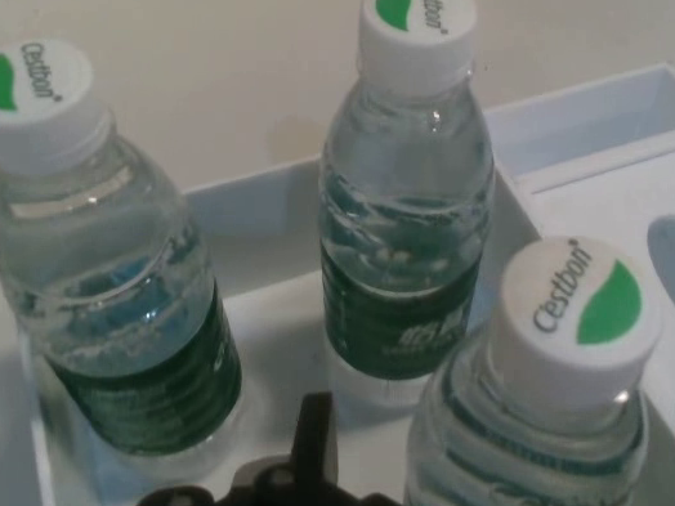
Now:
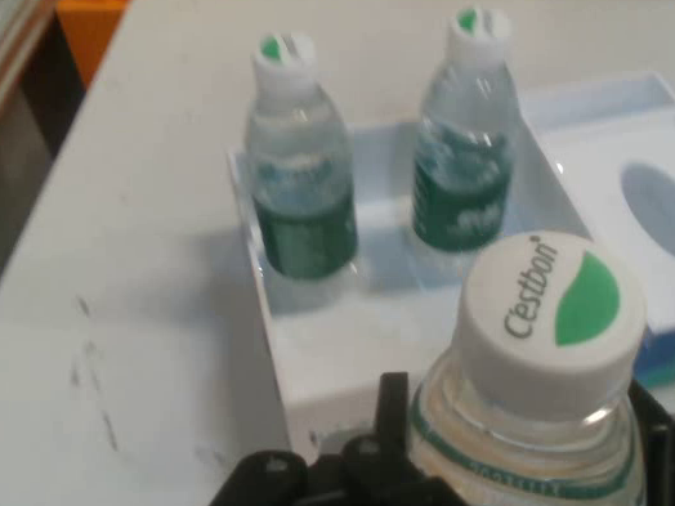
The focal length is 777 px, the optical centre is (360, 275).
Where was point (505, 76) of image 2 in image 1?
[467, 102]
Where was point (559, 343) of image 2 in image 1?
moved
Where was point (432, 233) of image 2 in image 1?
[359, 354]
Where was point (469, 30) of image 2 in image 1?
[400, 24]
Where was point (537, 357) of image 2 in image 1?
moved
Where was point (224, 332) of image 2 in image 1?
out of view
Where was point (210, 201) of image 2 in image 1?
hidden
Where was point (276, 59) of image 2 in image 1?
[6, 105]
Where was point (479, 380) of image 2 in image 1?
moved
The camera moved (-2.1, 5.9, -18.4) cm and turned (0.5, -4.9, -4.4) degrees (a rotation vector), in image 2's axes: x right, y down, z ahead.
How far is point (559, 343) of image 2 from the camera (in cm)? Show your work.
Match in image 1: it moved, so can't triangulate
Depth: about 13.7 cm
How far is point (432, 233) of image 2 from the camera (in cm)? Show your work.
Match in image 1: (359, 354)
Lens distortion: small
Corrected for the turn = (359, 354) rotated by (-0.5, 4.9, 4.4) degrees = (419, 363)
Parallax in y = 363 - 233 = 130 px
Pixels from centre = 363 - 275 = 88 px
Depth = (focal length * move down - pixels from centre * move ahead) / parallax = (777 * 5.9 - 88 * (-18.4)) / 130 = (4584.3 - (-1619.2)) / 130 = 6203.5 / 130 = 47.7 cm
